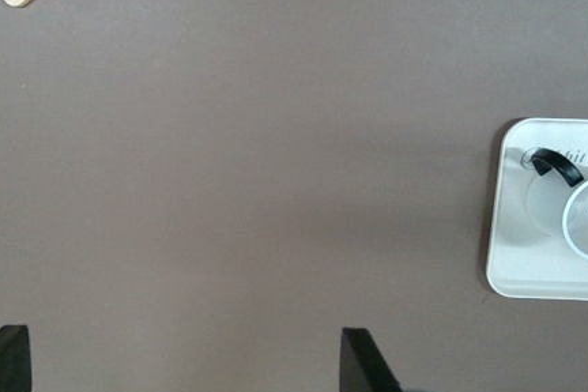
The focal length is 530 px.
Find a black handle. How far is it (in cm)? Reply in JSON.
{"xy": [545, 158], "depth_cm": 57.8}
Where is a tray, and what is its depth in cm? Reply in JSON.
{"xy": [532, 266], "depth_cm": 64.3}
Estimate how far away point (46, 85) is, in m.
0.635
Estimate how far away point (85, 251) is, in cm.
67.0
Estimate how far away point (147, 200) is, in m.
0.654
